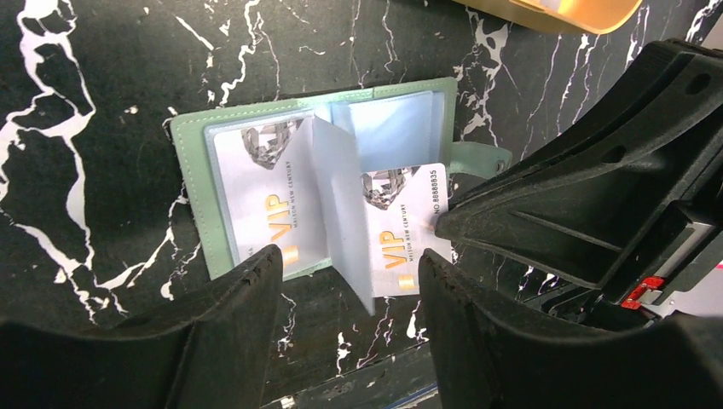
the spot at pixel (641, 302) or the spot at pixel (328, 389) in front = the spot at pixel (641, 302)
the spot at pixel (80, 61) depth value = 13.8 centimeters
the spot at pixel (305, 163) observed depth = 19.0 centimeters
the spot at pixel (661, 44) distance from viewpoint = 14.6 centimeters
